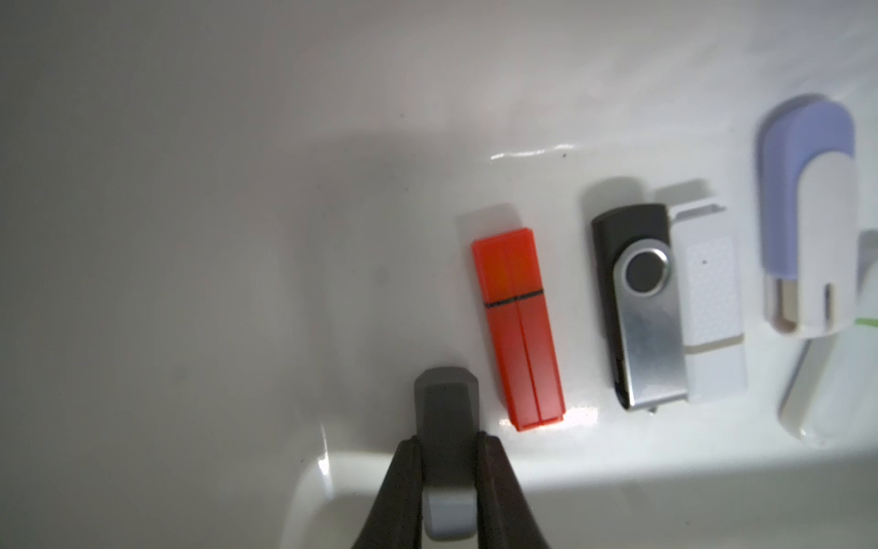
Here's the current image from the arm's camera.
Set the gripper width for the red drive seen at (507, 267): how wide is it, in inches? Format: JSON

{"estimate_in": 0.7}

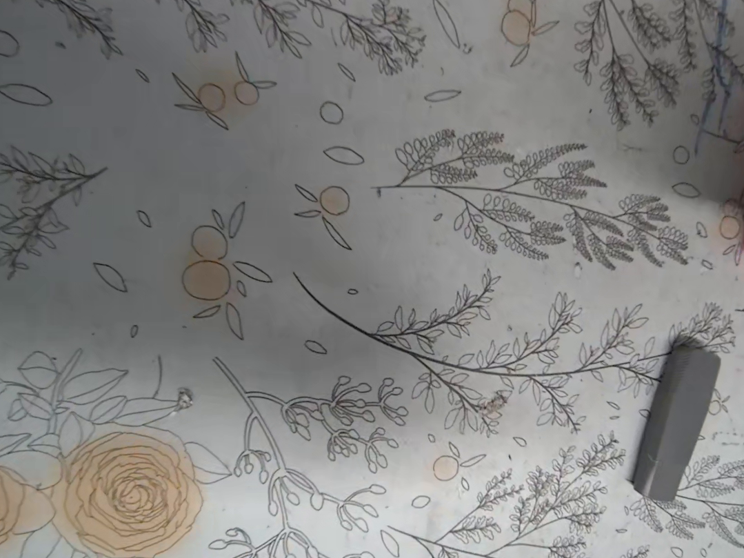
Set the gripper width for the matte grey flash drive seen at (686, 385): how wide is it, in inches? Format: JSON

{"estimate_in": 0.8}

